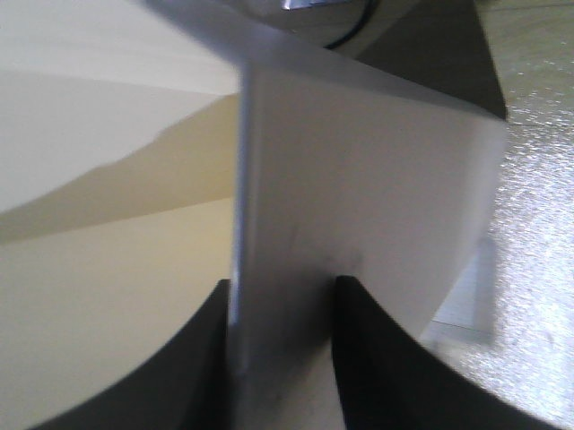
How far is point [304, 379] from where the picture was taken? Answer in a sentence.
The distance from the camera to point [304, 379] is 11.3 centimetres.

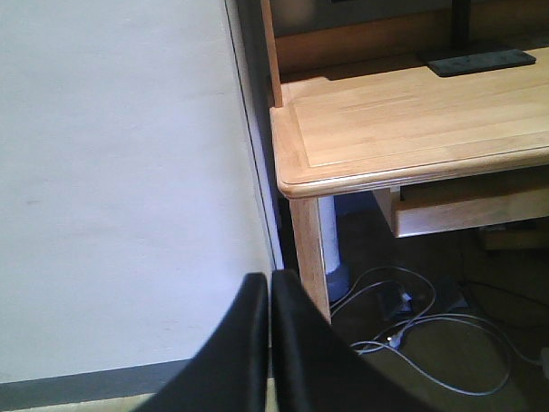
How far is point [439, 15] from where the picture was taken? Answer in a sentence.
The distance from the camera to point [439, 15] is 94.2 centimetres.

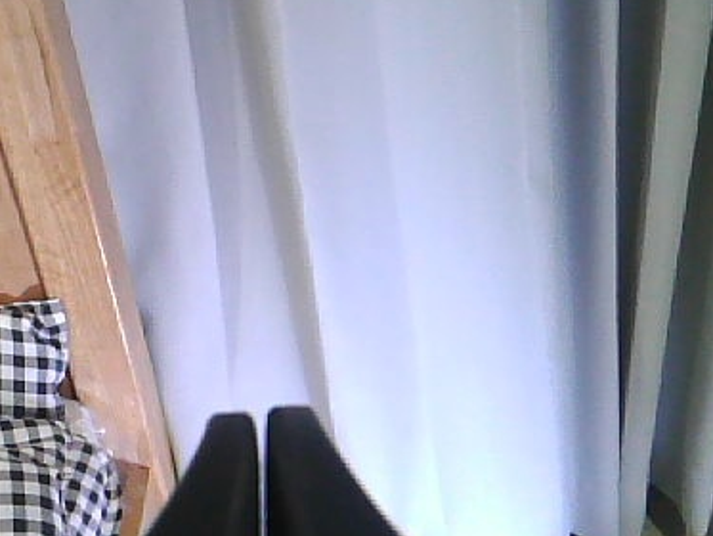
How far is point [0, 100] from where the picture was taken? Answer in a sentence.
The distance from the camera to point [0, 100] is 71.3 centimetres.

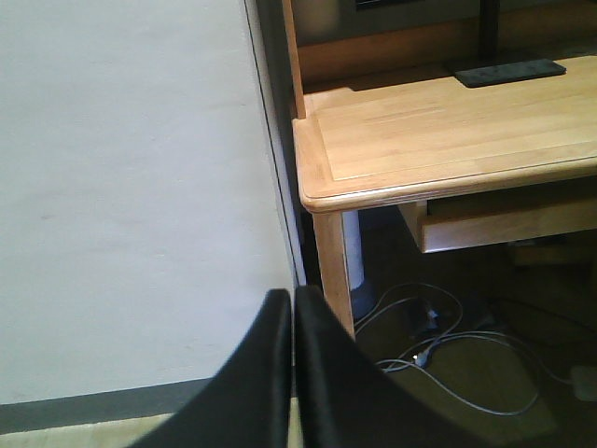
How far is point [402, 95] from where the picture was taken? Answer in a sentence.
The distance from the camera to point [402, 95] is 83.6 centimetres.

